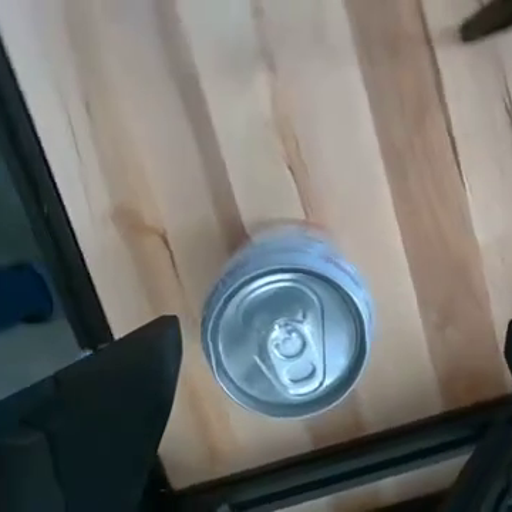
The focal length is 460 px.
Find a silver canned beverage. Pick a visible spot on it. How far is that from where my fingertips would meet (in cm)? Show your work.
Where the fingertips would meet: pixel (356, 334), depth ≈ 10.9 cm
Silver canned beverage: pixel (289, 305), depth ≈ 15.3 cm
Forward = object depth − fingertip depth = 15.3 − 10.9 = 4.4 cm
Right of the fingertips ≈ -1.8 cm
Down from the fingertips ≈ -0.2 cm
Total distance = √(forward² + right² + down²) = √(4.4² + (-1.8)² + (-0.2)²) = 4.8 cm
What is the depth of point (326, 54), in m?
0.254
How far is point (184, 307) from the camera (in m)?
0.273
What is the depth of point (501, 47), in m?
0.259
